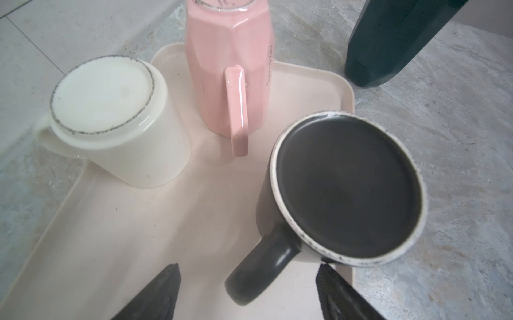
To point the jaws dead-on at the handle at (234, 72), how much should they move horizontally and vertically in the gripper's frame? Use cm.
left 1.1 centimetres and up 8.7 centimetres
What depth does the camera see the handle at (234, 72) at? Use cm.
13.3 centimetres
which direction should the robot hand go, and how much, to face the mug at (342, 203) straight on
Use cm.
right 4.6 centimetres and up 3.4 centimetres
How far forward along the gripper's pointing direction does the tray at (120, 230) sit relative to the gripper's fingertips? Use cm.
6.2 centimetres
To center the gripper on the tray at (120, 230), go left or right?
left
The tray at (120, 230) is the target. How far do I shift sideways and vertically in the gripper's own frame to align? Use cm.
left 12.0 centimetres and down 3.6 centimetres
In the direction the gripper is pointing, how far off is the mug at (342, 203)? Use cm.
0.8 centimetres
